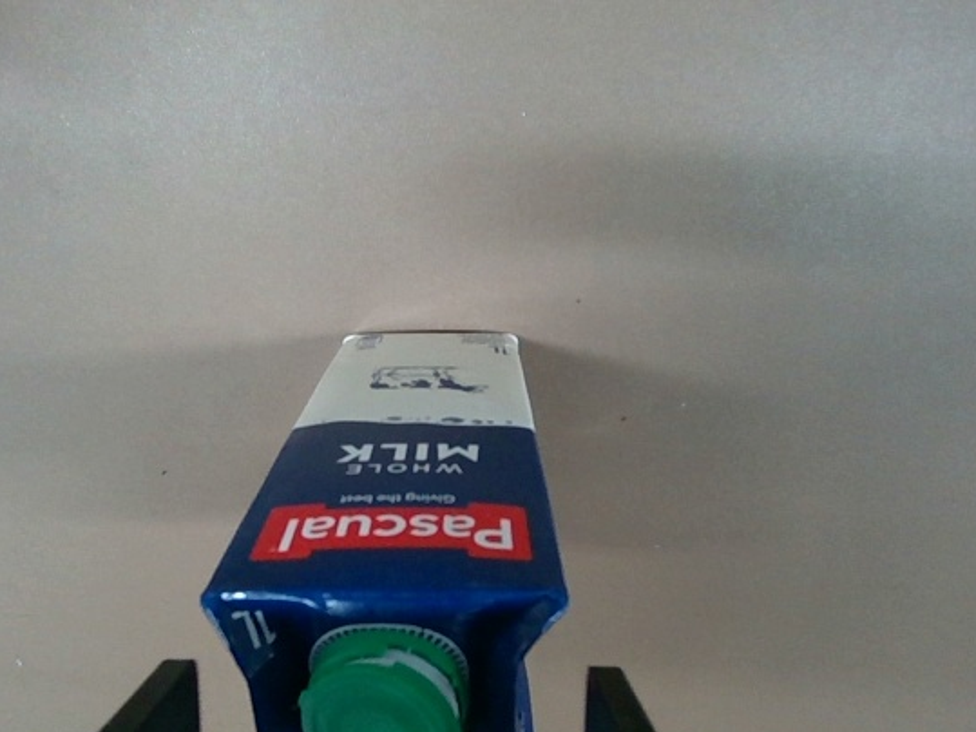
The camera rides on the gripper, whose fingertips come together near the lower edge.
tool-frame move to the carton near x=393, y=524 (cm): 0.1 to the right; 4.6 up; 1.3 back
the green cap distance from fingertips (cm): 4.4
